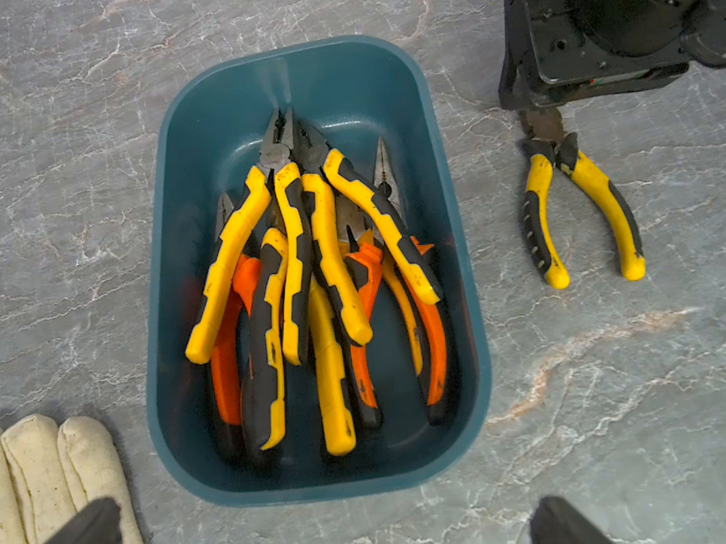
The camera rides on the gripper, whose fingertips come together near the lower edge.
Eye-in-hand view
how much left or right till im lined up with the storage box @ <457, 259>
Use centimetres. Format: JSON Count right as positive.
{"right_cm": 6.9}

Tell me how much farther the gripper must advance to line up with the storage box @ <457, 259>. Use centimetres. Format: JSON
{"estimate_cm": 13.8}

